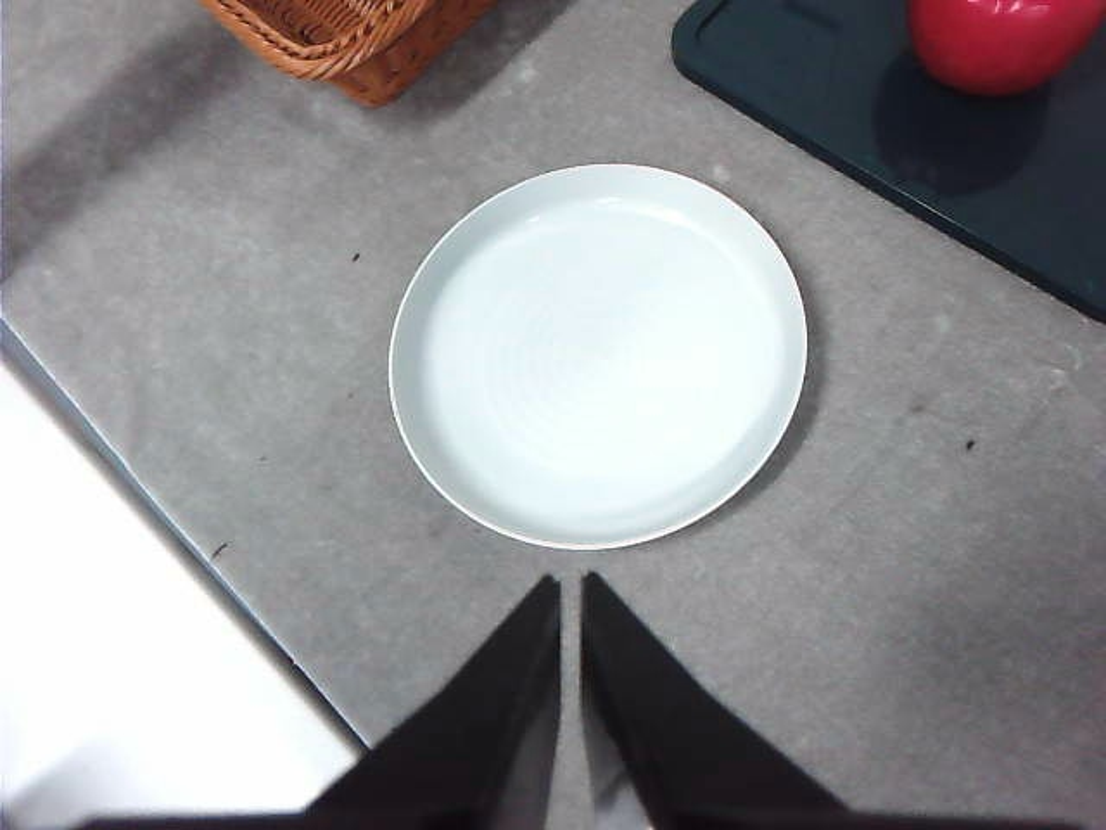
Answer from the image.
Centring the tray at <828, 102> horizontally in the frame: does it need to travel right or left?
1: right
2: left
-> 2: left
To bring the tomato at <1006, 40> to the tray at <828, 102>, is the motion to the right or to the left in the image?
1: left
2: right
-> 1: left
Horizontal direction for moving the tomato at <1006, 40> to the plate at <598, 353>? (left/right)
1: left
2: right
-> 1: left
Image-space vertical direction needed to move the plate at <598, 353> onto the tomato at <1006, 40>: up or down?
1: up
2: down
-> 1: up
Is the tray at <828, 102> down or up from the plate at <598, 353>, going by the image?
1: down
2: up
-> 2: up
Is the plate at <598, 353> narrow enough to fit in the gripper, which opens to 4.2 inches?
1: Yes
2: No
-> 2: No
